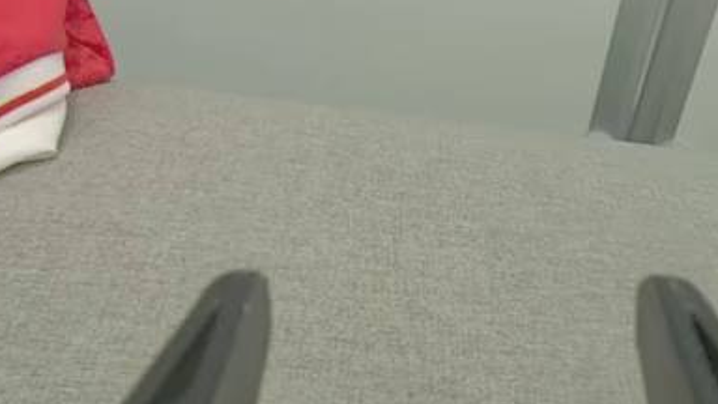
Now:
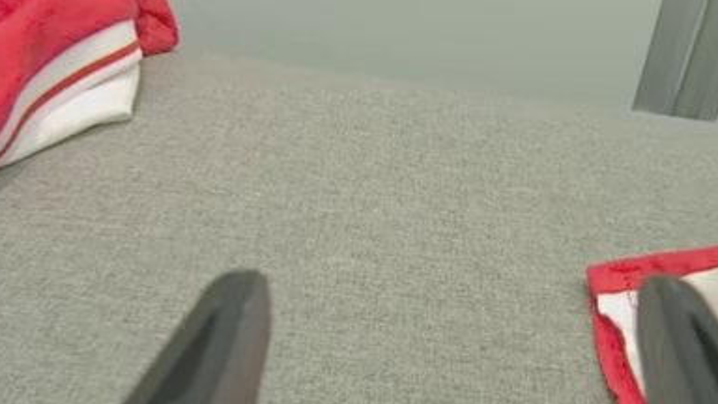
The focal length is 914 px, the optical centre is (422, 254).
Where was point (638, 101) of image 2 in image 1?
[593, 125]
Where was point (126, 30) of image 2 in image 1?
[52, 64]
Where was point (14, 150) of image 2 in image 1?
out of view
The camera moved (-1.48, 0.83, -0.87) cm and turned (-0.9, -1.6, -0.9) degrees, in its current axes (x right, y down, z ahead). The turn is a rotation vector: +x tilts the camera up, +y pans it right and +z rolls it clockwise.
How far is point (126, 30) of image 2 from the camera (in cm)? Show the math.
In image 1: (52, 64)
Lens distortion: small
Corrected for the turn = (52, 64) rotated by (0.9, 1.6, 0.9) degrees = (83, 46)
Shift in x = 83 - 126 = -43 px
Pixels from centre = 83 - 422 = -339 px
Depth = (focal length * move right - pixels from centre * move ahead) / shift = (914 * (-1.48) - (-339) * (-0.87)) / (-43) = (-1352.72 - 294.93) / (-43) = -1647.65 / (-43) = 38.3 cm
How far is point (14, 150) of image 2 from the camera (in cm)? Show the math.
In image 1: out of view, so can't triangulate
Depth by eye: about 32.8 cm
